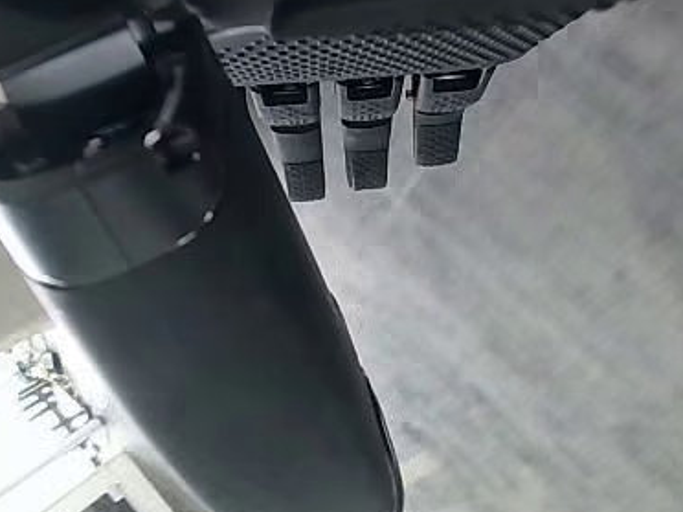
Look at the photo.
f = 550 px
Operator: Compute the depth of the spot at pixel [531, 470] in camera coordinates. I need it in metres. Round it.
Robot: About 0.89 m.
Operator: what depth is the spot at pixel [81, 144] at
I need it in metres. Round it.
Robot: Maybe 0.06 m.
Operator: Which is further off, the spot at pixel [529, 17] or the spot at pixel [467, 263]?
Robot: It's the spot at pixel [467, 263].
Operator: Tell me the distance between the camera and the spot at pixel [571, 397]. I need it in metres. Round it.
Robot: The depth is 0.80 m.
